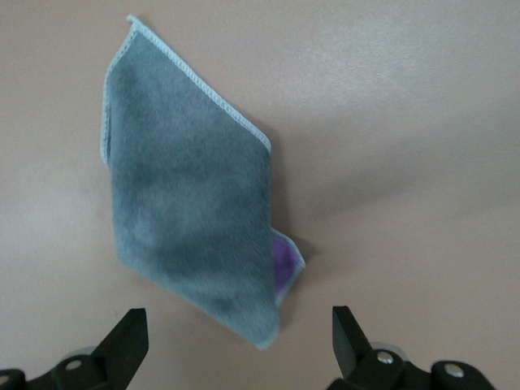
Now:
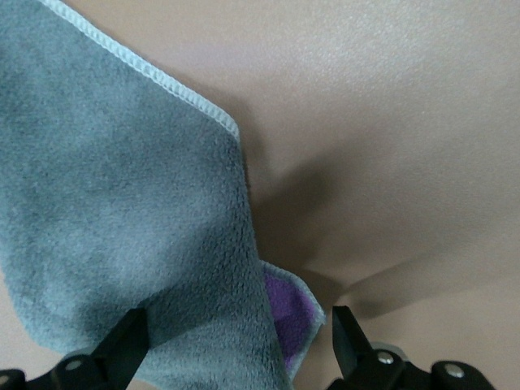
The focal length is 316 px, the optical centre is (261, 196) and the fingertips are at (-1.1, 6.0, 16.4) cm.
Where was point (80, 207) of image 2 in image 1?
[166, 177]
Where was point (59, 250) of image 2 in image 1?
[149, 202]
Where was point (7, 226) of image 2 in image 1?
[123, 182]
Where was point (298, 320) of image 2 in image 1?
[288, 266]
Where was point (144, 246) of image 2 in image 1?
[204, 206]
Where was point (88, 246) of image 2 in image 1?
[167, 202]
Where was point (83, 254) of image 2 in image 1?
[163, 206]
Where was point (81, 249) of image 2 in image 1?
[162, 203]
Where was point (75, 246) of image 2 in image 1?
[159, 201]
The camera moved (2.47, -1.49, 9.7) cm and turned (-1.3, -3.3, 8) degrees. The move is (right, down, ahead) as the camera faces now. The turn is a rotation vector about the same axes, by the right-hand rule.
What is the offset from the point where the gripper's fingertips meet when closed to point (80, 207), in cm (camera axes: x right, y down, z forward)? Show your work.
Match in image 1: (166, 177)
Lens distortion: small
Without the rotation = (166, 177) rotated by (1.3, 3.3, -8) degrees = (183, 182)
Shift in x = 183 - 80 = 103 px
Pixels from centre = 183 - 261 = -78 px
Depth = (focal length * move right - pixels from centre * move ahead) / shift = (316 * 2.47 - (-78) * 9.7) / 103 = (780.52 - (-756.6)) / 103 = 1537.12 / 103 = 14.9 cm
Right of the camera = (x - centre x) * depth / focal length = (80 - 261) * 14.9 / 316 = -8.5 cm
Down from the camera = (y - centre y) * depth / focal length = (207 - 196) * 14.9 / 316 = 0.5 cm
Offset = (right, down, depth) - fingertips = (-8.5, 0.5, 14.9) - (-1.1, 6.0, 16.4) = (-7.4, -5.5, -1.5) cm
Would closing now pinch that exact spot? no
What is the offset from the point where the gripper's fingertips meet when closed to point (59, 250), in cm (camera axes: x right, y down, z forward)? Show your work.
Match in image 1: (149, 202)
Lens distortion: small
Without the rotation = (149, 202) rotated by (1.3, 3.3, -8) degrees = (170, 209)
Shift in x = 170 - 59 = 111 px
Pixels from centre = 170 - 261 = -91 px
Depth = (focal length * move right - pixels from centre * move ahead) / shift = (316 * 2.47 - (-91) * 9.7) / 111 = (780.52 - (-882.7)) / 111 = 1663.22 / 111 = 15.0 cm
Right of the camera = (x - centre x) * depth / focal length = (59 - 261) * 15.0 / 316 = -9.6 cm
Down from the camera = (y - centre y) * depth / focal length = (250 - 196) * 15.0 / 316 = 2.6 cm
Offset = (right, down, depth) - fingertips = (-9.6, 2.6, 15.0) - (-1.1, 6.0, 16.4) = (-8.5, -3.4, -1.4) cm
Would closing now pinch that exact spot? no
